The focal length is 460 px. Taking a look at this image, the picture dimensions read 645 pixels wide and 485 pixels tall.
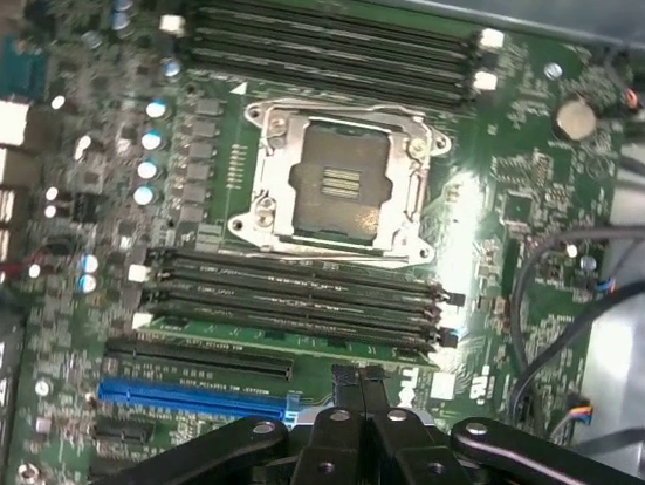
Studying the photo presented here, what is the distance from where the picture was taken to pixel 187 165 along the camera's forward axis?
0.228m

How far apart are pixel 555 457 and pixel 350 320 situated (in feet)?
0.480

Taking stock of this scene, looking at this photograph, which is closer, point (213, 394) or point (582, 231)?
point (582, 231)

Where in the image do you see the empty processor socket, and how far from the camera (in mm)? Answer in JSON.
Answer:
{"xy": [338, 186], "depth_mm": 229}

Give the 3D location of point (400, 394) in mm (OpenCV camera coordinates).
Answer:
(41, 79, 238)

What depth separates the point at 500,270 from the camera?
23.6 cm

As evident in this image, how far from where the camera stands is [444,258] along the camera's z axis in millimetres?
235

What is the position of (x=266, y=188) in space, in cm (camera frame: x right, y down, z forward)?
(-2.7, -2.7, 22.6)

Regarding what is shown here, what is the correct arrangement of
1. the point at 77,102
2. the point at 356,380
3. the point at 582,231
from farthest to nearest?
the point at 77,102
the point at 582,231
the point at 356,380

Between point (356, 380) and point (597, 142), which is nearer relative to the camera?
point (356, 380)

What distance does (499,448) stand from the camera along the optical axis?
9.3 cm

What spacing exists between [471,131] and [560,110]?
47 mm

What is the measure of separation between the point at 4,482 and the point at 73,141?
173mm

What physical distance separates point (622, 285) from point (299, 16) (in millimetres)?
220

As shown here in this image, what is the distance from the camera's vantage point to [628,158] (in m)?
0.248

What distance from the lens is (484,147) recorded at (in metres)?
0.233

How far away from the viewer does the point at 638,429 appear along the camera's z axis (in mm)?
254

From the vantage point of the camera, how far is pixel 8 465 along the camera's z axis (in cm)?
23.4

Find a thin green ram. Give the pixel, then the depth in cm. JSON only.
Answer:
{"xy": [282, 336], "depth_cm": 21.8}
